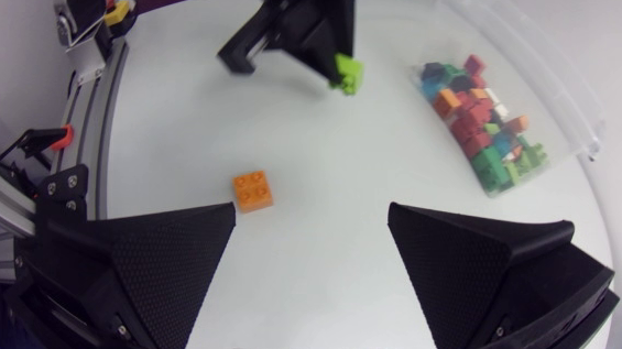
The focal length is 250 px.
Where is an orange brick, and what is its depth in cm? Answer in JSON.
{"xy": [253, 191], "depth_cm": 22.6}
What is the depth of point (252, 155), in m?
0.27
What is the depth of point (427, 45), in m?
0.31
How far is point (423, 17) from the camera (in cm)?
53.4
